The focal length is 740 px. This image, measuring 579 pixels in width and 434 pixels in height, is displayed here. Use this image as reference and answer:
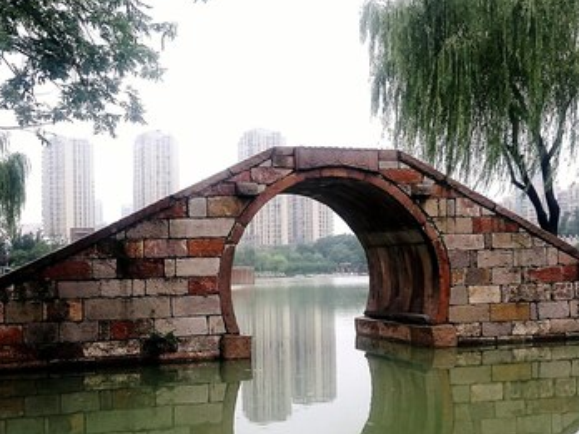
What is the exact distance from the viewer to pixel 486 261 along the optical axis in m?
11.2

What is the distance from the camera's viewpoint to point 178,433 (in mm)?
5996

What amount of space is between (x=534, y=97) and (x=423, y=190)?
389 centimetres

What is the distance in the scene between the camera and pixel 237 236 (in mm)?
10102

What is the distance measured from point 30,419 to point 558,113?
11.6m

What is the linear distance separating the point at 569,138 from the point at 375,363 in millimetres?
7451

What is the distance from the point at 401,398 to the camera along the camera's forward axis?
24.3ft

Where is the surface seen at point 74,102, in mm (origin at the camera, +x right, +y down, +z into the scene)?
(-2537, -1346, 8755)

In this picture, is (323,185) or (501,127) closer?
(323,185)

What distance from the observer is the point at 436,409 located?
6815mm

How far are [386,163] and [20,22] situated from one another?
5.20 metres

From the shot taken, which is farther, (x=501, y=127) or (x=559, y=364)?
(x=501, y=127)

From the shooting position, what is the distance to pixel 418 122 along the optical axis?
14.1m

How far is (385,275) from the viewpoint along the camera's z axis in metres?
12.8

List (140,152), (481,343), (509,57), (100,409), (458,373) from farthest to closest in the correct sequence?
(140,152)
(509,57)
(481,343)
(458,373)
(100,409)

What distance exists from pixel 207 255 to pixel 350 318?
866cm

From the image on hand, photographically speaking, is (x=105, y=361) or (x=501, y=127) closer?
(x=105, y=361)

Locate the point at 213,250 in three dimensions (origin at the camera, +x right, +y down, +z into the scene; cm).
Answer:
(-103, 46, 1001)

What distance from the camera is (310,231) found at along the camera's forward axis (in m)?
67.0

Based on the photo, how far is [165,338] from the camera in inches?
385

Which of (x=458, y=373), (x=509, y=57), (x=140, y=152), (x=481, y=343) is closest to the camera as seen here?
(x=458, y=373)

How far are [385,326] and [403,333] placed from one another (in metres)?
0.63

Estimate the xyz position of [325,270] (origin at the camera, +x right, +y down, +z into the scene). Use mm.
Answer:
(2943, 4400, 60287)
